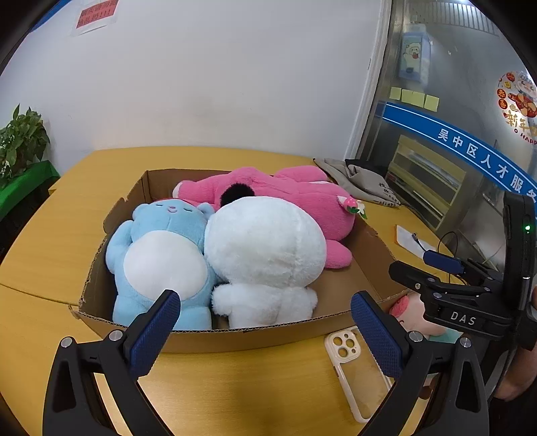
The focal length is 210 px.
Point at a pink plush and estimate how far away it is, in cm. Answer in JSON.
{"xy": [306, 186], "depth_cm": 38.3}
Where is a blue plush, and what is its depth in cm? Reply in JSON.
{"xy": [155, 252], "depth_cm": 20.2}
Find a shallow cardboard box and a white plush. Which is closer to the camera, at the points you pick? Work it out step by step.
Shallow cardboard box: at (366, 273), depth ~ 36.9 cm
White plush: at (263, 244), depth ~ 21.0 cm
Depths: 21.0 < 36.9
Answer: white plush
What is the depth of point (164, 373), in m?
0.180
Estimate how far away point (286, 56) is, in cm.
65.7
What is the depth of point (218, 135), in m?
0.838
